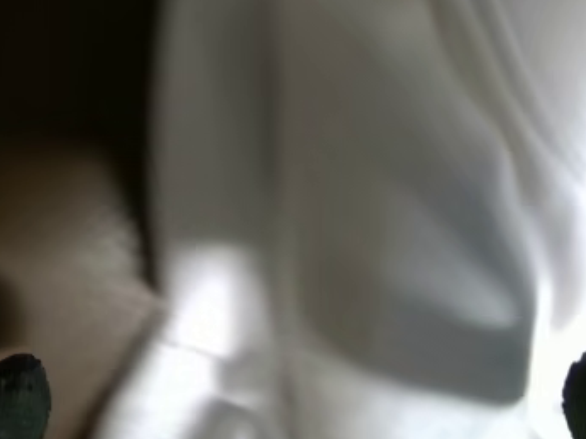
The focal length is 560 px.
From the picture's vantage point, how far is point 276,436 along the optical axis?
0.143 m

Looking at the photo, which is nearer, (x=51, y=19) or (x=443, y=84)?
(x=51, y=19)

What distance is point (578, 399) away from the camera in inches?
3.69

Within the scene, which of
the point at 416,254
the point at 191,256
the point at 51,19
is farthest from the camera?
the point at 416,254

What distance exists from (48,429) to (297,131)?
0.079m

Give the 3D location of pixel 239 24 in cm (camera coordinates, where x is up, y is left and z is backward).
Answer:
(3.4, 0.9, -9.6)

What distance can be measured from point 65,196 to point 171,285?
0.028m

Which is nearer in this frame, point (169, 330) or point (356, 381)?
point (169, 330)

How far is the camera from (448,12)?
0.111 metres

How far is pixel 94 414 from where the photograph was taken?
0.119 meters

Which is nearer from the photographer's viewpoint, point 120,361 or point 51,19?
point 51,19

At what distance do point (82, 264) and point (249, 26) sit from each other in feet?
0.174

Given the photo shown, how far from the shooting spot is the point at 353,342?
0.139 metres

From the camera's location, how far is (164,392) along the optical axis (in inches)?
4.86

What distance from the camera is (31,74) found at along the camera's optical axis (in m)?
0.086

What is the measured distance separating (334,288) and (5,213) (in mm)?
70

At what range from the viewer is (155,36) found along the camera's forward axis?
0.299 ft

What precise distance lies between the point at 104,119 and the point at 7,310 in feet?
0.128

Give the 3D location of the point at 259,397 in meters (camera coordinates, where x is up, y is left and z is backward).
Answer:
(-0.042, 0.008, -0.135)

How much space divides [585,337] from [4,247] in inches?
6.86

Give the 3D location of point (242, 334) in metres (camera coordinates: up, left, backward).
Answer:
(-0.025, 0.011, -0.125)

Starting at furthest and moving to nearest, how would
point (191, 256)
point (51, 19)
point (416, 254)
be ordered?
point (416, 254)
point (191, 256)
point (51, 19)

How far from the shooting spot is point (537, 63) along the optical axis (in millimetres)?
126
